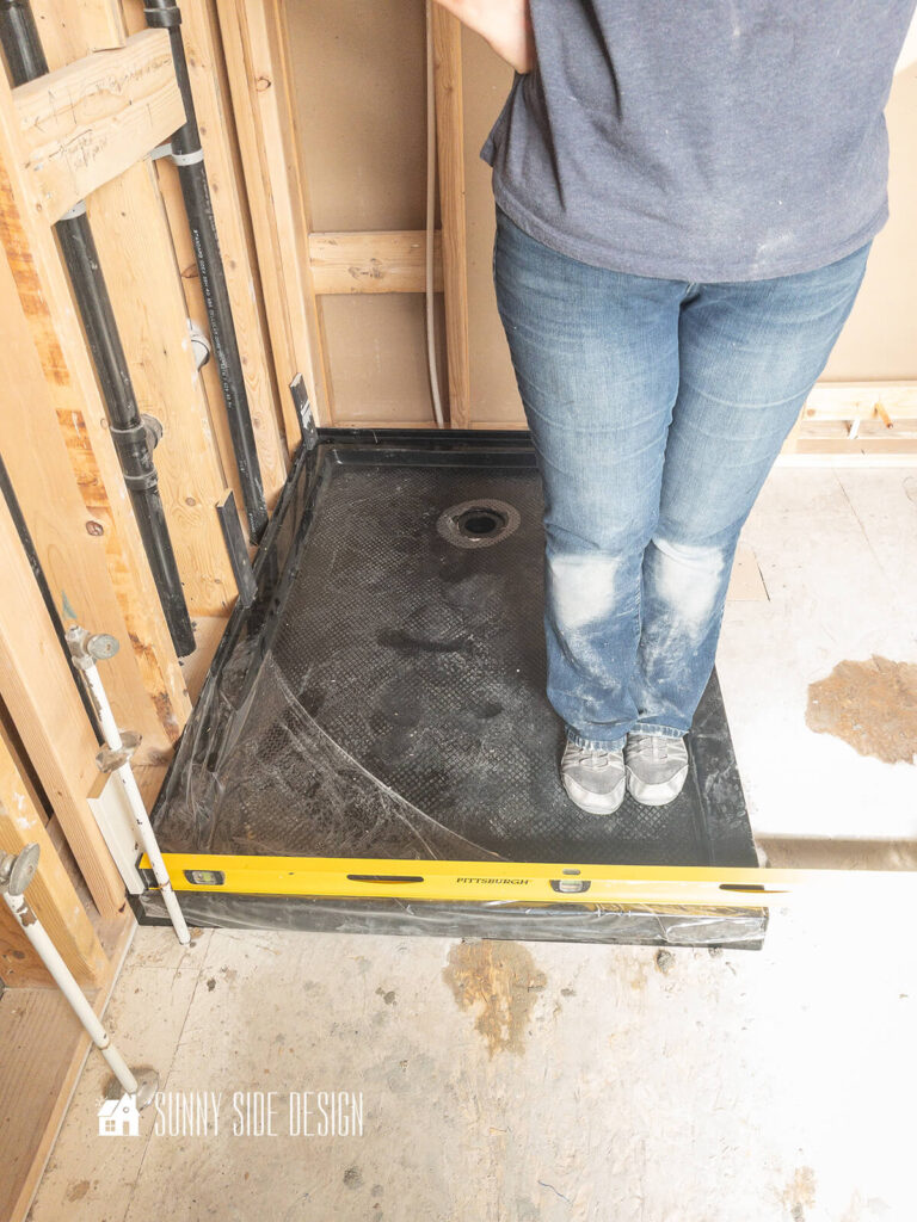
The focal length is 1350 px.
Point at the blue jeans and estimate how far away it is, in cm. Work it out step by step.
Pixel: (652, 461)
Endpoints: (611, 747), (677, 282)
Size in pixels = √((677 − 611)² + (747 − 282)²) = 470 px
Actual size ≈ 61.4 cm
Depth = focal length × actual size / size in pixels = 1350 × 61.4 / 470 = 176.4 cm
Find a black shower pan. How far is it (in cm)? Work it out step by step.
Pixel: (422, 727)
Endpoints: (260, 551), (632, 943)
Size in pixels = √((632 − 260)² + (943 − 551)²) = 540 px
Actual size ≈ 89.0 cm
Depth = focal length × actual size / size in pixels = 1350 × 89.0 / 540 = 222.5 cm
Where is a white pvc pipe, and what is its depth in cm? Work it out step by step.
Pixel: (136, 801)
Endpoints: (87, 659), (185, 945)
Size in pixels = √((185 − 87)² + (945 − 659)²) = 302 px
Actual size ≈ 41.2 cm
Depth = focal length × actual size / size in pixels = 1350 × 41.2 / 302 = 184.2 cm
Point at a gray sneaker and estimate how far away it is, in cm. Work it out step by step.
Pixel: (594, 778)
Endpoints: (566, 745), (617, 807)
Size in pixels = √((617 − 566)² + (807 − 745)²) = 80 px
Actual size ≈ 12.6 cm
Depth = focal length × actual size / size in pixels = 1350 × 12.6 / 80 = 212.6 cm
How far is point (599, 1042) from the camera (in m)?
1.890
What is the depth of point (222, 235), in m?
2.432
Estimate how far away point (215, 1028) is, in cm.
191.6
